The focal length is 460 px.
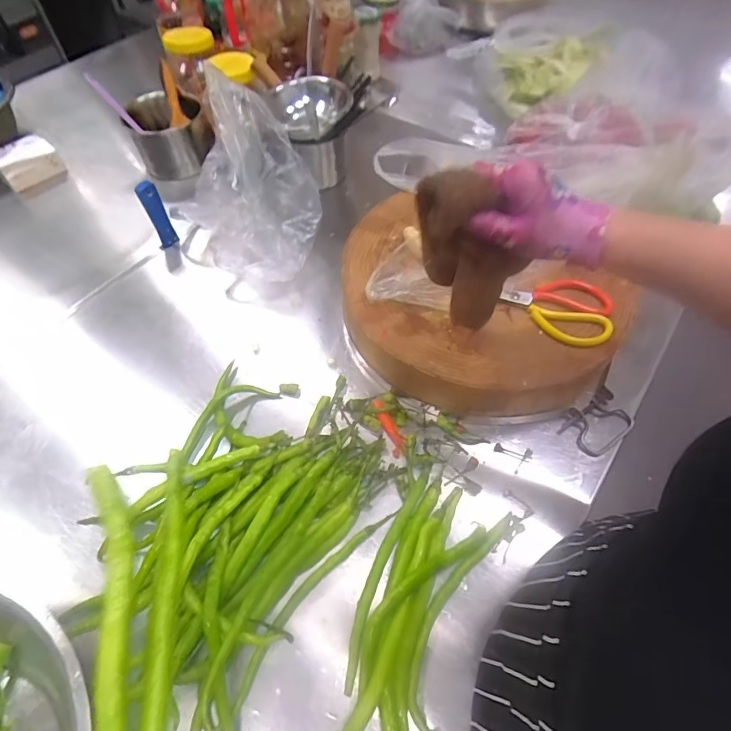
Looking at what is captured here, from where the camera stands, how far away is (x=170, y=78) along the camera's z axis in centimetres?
90.8

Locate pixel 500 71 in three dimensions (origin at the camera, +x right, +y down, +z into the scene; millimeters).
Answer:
(318, -693, 1073)

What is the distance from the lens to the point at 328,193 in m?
0.941

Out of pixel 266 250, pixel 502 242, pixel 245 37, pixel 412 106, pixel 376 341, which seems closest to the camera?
pixel 502 242

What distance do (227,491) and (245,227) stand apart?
39.6cm

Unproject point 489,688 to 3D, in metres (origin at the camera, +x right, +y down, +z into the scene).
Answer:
(0.109, 0.283, 0.398)

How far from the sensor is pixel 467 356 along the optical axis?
58.6 cm

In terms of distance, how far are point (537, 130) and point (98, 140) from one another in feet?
3.035

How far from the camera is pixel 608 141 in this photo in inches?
31.77

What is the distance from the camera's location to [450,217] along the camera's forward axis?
375 mm

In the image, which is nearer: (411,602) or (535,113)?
(411,602)

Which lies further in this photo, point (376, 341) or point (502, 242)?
point (376, 341)

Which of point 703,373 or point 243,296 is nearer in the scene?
point 703,373

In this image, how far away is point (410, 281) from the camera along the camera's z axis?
64.1 cm

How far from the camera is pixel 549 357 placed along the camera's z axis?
59.1cm

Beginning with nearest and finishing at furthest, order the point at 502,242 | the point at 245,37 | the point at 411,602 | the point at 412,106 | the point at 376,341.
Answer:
the point at 502,242 → the point at 411,602 → the point at 376,341 → the point at 245,37 → the point at 412,106

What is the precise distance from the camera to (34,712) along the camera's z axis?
45.1cm

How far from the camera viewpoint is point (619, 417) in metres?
0.642

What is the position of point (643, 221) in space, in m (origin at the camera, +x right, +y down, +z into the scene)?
(0.225, -0.117, 0.368)

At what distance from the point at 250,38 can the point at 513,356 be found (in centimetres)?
86.8

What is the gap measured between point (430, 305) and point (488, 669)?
1.370 feet

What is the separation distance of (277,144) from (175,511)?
656 mm

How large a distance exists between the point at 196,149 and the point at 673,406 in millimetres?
994
